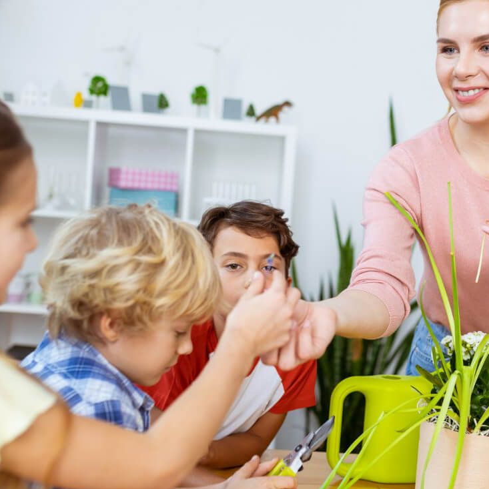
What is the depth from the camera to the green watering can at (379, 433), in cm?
144.5
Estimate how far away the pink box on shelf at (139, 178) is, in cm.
350.6
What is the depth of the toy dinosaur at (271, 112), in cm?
355.3
